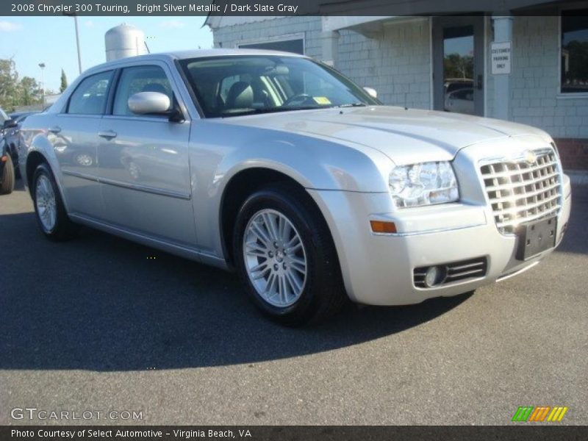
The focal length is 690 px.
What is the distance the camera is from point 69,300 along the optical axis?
489cm

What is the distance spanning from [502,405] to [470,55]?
9.91 metres

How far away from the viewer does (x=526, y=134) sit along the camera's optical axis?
13.8 ft

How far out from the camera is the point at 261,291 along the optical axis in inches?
168

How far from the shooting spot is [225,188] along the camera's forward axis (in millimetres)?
4332

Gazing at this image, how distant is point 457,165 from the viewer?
145 inches

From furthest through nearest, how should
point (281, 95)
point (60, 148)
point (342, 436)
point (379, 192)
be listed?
point (60, 148), point (281, 95), point (379, 192), point (342, 436)

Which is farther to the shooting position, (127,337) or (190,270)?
(190,270)

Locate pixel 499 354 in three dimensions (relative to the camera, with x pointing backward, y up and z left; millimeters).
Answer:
(-3686, -718, -1099)

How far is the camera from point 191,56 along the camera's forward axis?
203 inches

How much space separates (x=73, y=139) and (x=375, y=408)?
3.99 meters

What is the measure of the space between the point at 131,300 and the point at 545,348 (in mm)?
2731

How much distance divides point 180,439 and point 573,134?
31.5ft

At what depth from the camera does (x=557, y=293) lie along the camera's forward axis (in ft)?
15.2

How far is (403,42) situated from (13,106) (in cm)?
4144

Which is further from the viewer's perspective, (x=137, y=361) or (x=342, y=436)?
(x=137, y=361)

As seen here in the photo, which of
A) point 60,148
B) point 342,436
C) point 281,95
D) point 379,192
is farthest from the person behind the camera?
point 60,148

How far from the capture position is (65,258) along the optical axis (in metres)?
6.16

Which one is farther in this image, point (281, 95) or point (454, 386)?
point (281, 95)

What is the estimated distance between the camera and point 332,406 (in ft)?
10.4

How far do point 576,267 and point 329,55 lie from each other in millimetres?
8849

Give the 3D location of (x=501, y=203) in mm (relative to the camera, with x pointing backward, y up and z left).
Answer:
(-3736, 90, -1126)

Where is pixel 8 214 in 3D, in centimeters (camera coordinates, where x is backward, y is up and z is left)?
(-871, 7, 361)
